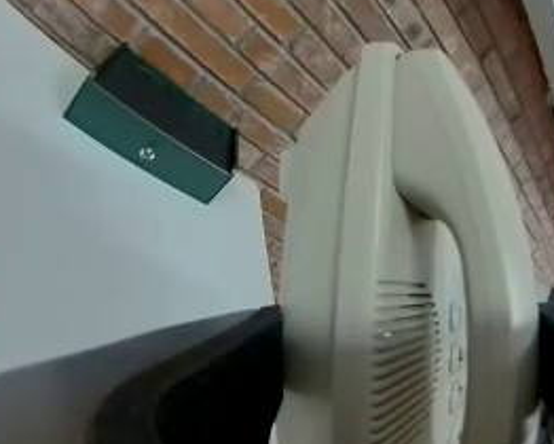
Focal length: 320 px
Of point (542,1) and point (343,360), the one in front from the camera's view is point (343,360).
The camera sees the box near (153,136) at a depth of 45.8 cm.
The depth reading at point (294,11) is 47.8 cm.
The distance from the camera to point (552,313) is 7.0 cm.
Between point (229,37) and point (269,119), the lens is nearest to point (229,37).
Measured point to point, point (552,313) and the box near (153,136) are 48.4 cm apart.
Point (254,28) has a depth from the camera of 49.5 cm.
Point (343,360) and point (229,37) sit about 54.4 cm from each other.
